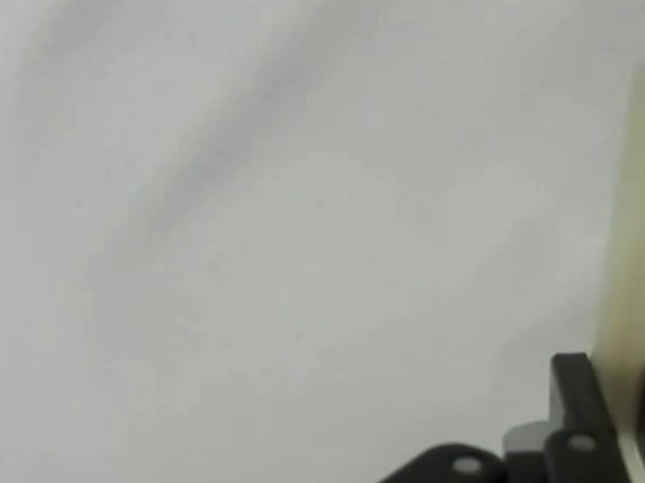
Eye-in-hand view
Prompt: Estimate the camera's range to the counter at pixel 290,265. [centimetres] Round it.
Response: approx. 22 cm

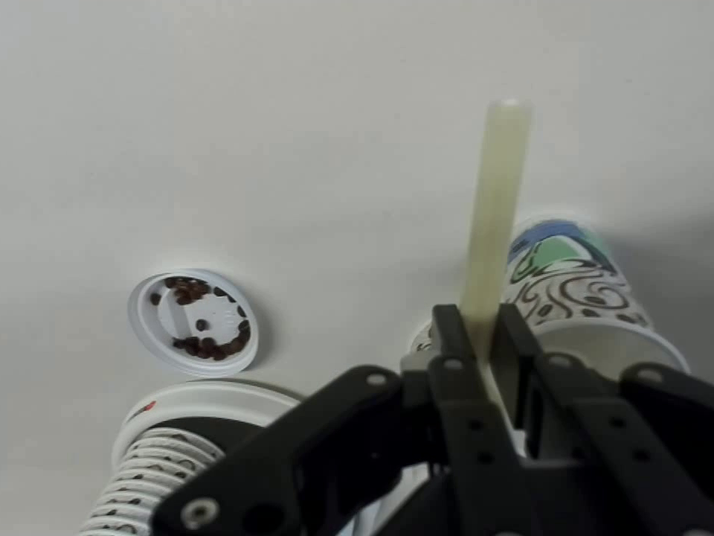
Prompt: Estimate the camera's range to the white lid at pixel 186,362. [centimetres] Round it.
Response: approx. 43 cm

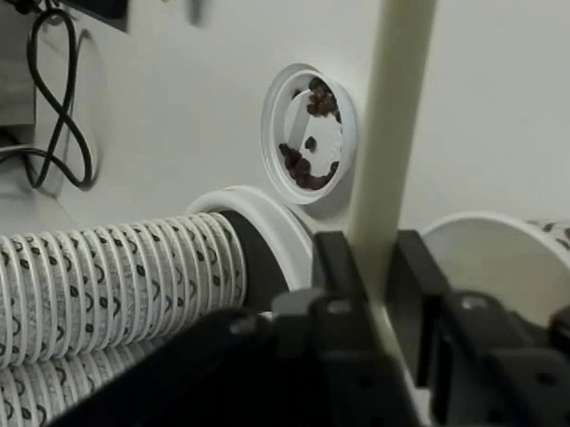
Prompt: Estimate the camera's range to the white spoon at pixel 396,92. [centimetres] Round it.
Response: approx. 15 cm

